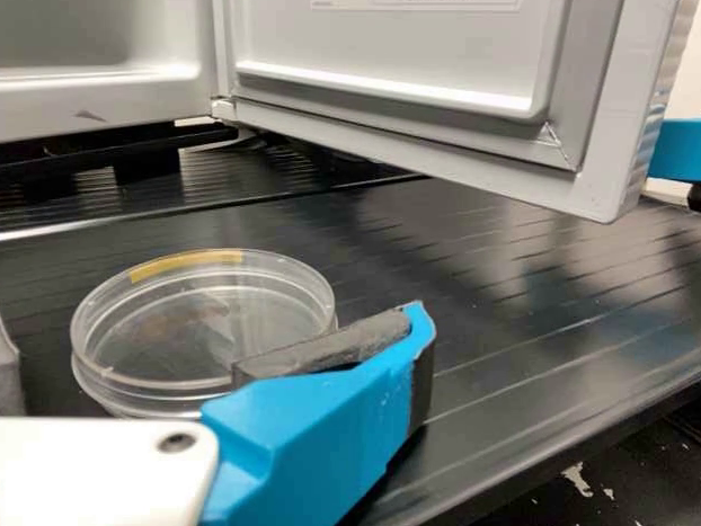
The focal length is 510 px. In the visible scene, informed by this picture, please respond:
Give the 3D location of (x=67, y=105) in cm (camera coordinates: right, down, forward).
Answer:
(-19.4, -10.8, 34.6)

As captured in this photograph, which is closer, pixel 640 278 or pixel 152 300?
pixel 152 300

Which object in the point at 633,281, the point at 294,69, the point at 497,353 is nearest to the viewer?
the point at 497,353

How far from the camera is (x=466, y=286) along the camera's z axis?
25.8 centimetres

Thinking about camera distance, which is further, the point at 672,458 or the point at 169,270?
the point at 672,458

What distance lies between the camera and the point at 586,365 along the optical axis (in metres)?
0.202

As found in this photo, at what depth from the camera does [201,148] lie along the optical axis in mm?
485

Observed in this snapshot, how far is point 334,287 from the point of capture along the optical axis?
25.2 centimetres

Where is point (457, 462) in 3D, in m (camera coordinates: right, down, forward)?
(0.033, 0.061, 0.157)

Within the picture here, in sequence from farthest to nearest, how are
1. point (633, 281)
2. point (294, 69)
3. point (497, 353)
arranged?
point (294, 69), point (633, 281), point (497, 353)

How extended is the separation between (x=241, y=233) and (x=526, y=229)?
180 mm

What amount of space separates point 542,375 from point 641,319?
0.074 m

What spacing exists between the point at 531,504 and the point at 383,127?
25.6cm

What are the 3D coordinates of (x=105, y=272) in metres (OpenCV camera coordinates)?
(-0.125, 0.005, 0.259)

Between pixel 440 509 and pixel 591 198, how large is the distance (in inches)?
6.16

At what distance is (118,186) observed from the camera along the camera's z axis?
1.244ft

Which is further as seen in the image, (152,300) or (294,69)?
(294,69)

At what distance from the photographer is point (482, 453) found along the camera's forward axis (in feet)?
0.528

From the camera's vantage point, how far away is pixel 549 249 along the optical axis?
0.300 meters

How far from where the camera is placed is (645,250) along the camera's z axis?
11.99 inches

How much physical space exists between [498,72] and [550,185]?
2.35 inches

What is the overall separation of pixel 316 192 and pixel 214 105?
139 millimetres

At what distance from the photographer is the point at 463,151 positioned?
0.899ft
